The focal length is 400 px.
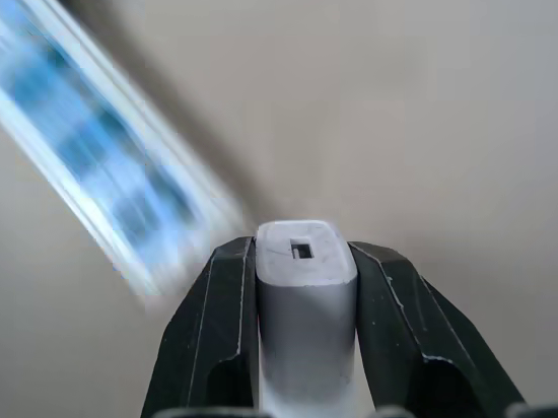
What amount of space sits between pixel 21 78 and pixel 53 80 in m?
0.014

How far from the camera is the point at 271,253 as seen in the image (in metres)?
0.092

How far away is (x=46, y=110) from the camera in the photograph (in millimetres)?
171

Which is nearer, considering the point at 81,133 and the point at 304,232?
the point at 304,232

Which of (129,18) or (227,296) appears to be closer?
(227,296)

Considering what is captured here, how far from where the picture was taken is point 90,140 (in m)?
0.171

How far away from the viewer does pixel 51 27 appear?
0.174 metres

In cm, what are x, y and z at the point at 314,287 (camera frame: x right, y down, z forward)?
(0.7, 1.6, 8.2)

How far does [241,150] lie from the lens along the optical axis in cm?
19.0

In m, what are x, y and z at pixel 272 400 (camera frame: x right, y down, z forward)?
(-0.002, 0.045, 0.093)

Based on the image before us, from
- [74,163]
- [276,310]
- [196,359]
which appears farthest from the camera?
[74,163]

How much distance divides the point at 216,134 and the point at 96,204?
62mm

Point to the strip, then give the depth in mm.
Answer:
[83,143], 170 mm

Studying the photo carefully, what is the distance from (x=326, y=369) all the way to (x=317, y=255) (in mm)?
26

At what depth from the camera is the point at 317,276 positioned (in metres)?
0.084

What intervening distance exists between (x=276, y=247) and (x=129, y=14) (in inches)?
6.27

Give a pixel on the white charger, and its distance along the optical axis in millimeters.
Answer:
(302, 306), 83 millimeters

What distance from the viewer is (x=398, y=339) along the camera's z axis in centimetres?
6.7

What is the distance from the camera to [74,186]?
169mm
